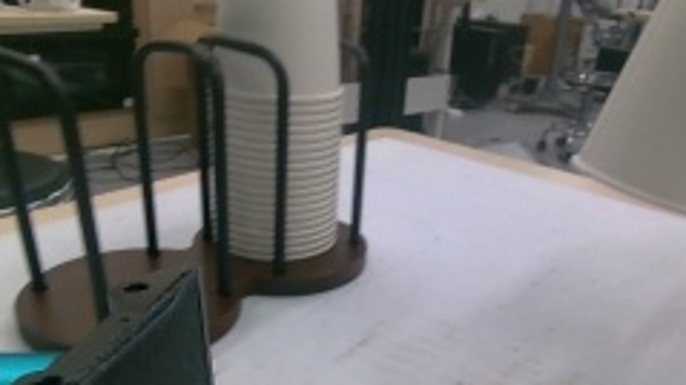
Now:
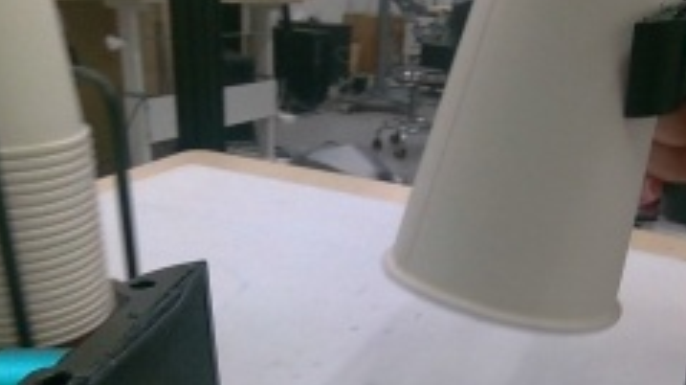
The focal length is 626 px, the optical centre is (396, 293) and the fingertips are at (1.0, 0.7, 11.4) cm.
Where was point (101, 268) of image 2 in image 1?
[335, 204]
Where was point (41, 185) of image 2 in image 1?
[310, 128]
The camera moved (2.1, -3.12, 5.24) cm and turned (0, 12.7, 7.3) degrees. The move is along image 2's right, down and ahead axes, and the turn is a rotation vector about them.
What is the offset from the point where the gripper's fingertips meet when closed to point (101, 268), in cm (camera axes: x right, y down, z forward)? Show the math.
Match in image 1: (335, 204)
Lens distortion: small
Without the rotation = (335, 204) rotated by (0, -12.7, -7.3) degrees = (178, 218)
Parallax in x = 178 − 101 = 77 px
Pixels from centre = 178 − 396 = -218 px
Depth = (focal length × move right − pixels from centre × move ahead) / parallax = (626 × 2.1 − (-218) × 5.24) / 77 = (1314.6 − (-1142.32)) / 77 = 2456.92 / 77 = 31.9 cm
Right of the camera = (x − centre x) × depth / focal length = (101 − 396) × 31.9 / 626 = -15.0 cm
Down from the camera = (y − centre y) × depth / focal length = (268 − 293) × 31.9 / 626 = -1.3 cm
Offset = (right, down, depth) − fingertips = (-15.0, -1.3, 31.9) − (1.0, 0.7, 11.4) = (-16.0, -2.0, 20.5) cm
Between the fingers? no
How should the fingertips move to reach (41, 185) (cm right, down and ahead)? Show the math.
Match in image 1: (310, 128)
Lens distortion: small
Without the rotation = (310, 128) rotated by (0, -12.7, -7.3) degrees = (140, 140)
Parallax in x = 140 − 41 = 99 px
Pixels from centre = 140 − 396 = -256 px
Depth = (focal length × move right − pixels from centre × move ahead) / parallax = (626 × 2.1 − (-256) × 5.24) / 99 = (1314.6 − (-1341.44)) / 99 = 2656.04 / 99 = 26.8 cm
Right of the camera ≈ -15.4 cm
Down from the camera ≈ -4.7 cm
Offset = (right, down, depth) − fingertips = (-15.4, -4.7, 26.8) − (1.0, 0.7, 11.4) = (-16.4, -5.4, 15.4) cm
Between the fingers? no
